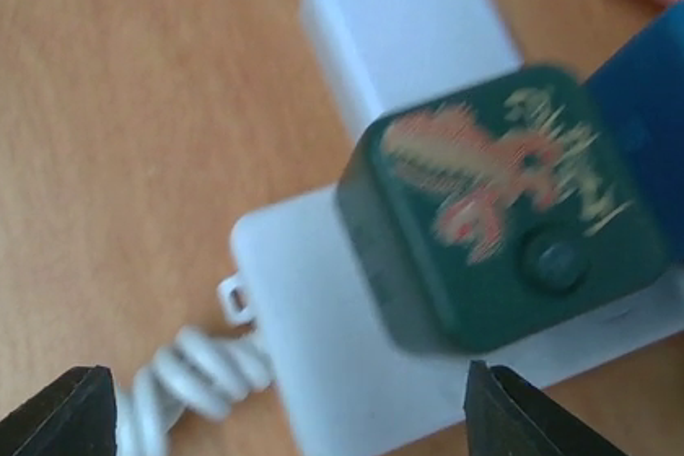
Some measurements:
Q: how far are the fingertips from the socket @ column 331, row 357? Tell me briefly. -> approx 0.091 m
